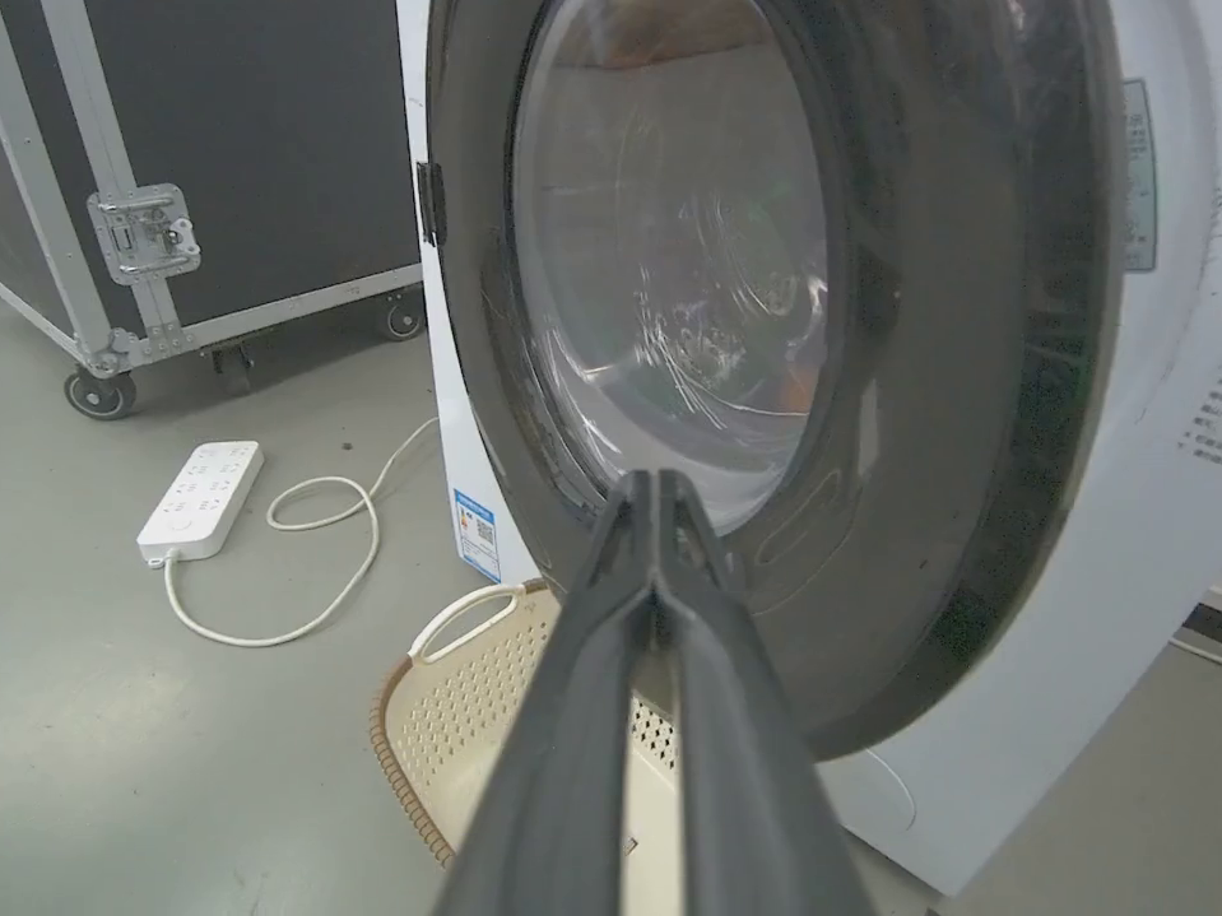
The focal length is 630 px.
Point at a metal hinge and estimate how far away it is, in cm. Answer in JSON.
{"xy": [142, 218], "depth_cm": 87.3}
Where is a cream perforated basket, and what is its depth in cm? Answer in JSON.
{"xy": [454, 689], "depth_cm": 56.2}
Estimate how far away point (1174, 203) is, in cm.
25.6
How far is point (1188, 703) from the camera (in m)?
0.697
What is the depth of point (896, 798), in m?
0.481
